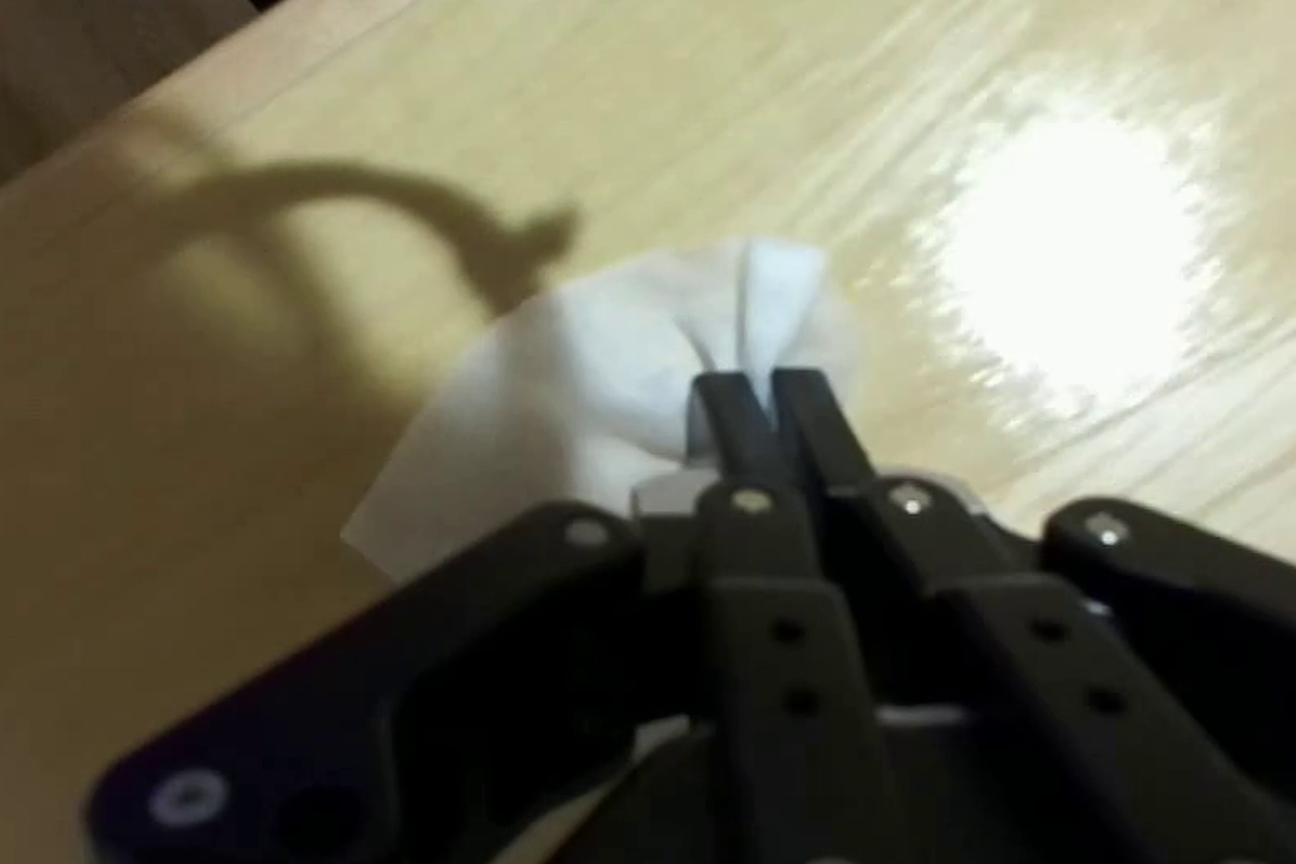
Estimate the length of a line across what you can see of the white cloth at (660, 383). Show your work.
True size: about 7.3 cm
Edges: (392, 452), (853, 335)
Size in pixels = sqrt((853 - 392)^2 + (452 - 335)^2) = 476 px
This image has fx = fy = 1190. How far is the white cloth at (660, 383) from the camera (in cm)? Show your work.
Distance from the camera = focal length * true size / size in pixels = 1190 * 7.3 / 476 = 18.2 cm
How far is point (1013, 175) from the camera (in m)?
0.177
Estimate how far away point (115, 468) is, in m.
0.199
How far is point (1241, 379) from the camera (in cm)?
16.3
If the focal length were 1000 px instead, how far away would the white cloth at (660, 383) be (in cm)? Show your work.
Distance from the camera = focal length * true size / size in pixels = 1000 * 7.3 / 476 = 15.3 cm
